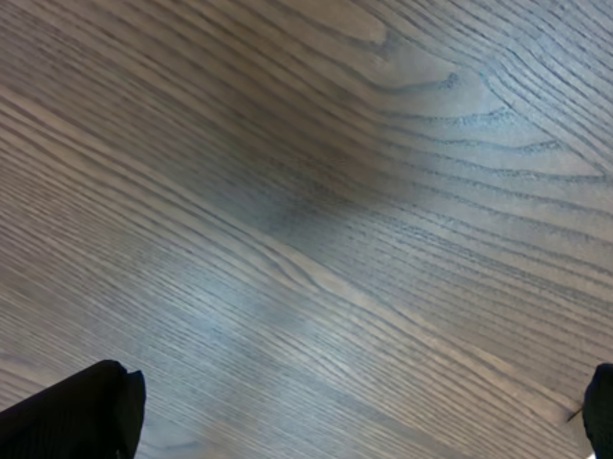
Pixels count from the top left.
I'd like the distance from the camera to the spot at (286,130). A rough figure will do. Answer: It's 23 cm away.
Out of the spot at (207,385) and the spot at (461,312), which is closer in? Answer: The spot at (461,312) is in front.
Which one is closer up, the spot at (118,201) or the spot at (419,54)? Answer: the spot at (419,54)
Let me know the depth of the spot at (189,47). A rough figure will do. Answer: 22 cm, roughly.
